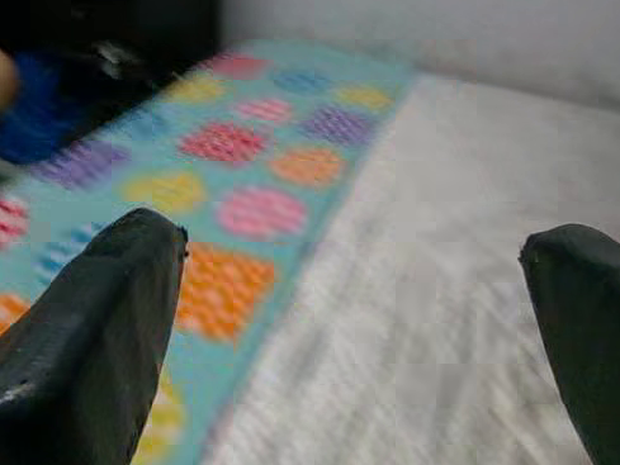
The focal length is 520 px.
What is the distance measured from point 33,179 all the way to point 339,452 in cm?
58.0

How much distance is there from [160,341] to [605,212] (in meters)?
0.848

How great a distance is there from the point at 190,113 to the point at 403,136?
0.388 meters

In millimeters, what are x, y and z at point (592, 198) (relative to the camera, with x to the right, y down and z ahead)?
(450, -54, 817)

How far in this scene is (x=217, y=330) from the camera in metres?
0.543

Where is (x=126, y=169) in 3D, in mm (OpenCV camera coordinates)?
(-276, -96, 782)

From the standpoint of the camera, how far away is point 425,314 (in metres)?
0.585

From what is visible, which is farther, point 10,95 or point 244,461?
point 10,95

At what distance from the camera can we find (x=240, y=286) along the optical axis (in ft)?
1.953

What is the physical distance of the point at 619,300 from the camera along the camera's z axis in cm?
7.2

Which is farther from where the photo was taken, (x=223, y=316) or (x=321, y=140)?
(x=321, y=140)

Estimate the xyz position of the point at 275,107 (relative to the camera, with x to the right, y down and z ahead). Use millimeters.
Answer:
(-64, -238, 980)

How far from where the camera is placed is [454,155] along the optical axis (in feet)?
2.918

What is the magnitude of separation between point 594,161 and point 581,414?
37.58 inches

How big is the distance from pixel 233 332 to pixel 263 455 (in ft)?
0.445

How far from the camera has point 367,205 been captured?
752mm

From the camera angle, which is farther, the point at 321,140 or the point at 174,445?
the point at 321,140

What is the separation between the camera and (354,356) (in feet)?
1.744

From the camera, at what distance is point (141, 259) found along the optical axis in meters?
0.078

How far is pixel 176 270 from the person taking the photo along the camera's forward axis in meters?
0.100

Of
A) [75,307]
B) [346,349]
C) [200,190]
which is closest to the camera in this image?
[75,307]

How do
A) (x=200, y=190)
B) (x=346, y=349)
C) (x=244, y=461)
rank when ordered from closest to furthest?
(x=244, y=461) < (x=346, y=349) < (x=200, y=190)

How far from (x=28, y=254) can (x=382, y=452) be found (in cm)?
46.1
